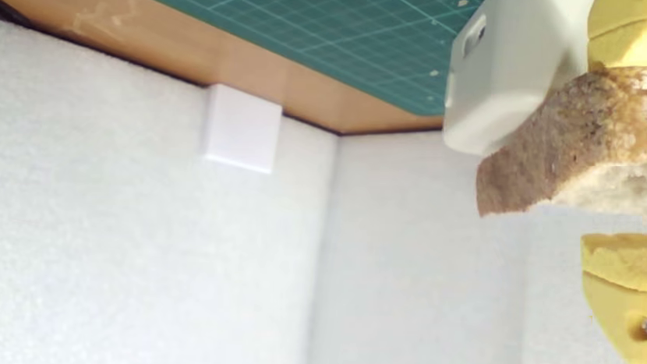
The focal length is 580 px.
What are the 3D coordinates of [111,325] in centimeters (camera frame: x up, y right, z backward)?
(-10.9, -16.0, -43.4)

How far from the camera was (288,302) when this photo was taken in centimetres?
56.4

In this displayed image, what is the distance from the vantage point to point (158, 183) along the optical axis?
0.46 m

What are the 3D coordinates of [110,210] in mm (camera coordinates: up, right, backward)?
(-22, -161, -430)

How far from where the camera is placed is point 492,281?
0.48 metres

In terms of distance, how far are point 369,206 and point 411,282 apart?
0.281 feet

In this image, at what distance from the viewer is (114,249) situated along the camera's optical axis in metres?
0.43

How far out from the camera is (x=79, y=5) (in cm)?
35.3

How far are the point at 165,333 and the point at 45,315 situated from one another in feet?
0.33

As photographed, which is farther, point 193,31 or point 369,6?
point 193,31

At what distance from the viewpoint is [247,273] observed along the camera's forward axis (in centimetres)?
52.8

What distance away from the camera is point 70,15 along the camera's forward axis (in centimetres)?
37.5

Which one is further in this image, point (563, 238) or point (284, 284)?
point (284, 284)

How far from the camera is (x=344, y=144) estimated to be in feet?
1.98

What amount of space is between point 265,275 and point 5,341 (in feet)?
0.74

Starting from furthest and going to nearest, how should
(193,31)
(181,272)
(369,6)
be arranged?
1. (181,272)
2. (193,31)
3. (369,6)

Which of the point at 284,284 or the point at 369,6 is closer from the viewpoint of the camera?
the point at 369,6

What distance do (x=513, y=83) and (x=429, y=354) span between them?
0.32 meters

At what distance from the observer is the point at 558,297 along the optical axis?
0.44 metres

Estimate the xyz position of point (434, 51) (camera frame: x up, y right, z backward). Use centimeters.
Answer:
(7.7, 6.6, -34.6)

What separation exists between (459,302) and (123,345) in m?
0.27

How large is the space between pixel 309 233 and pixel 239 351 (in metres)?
0.13

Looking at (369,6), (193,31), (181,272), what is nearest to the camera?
(369,6)
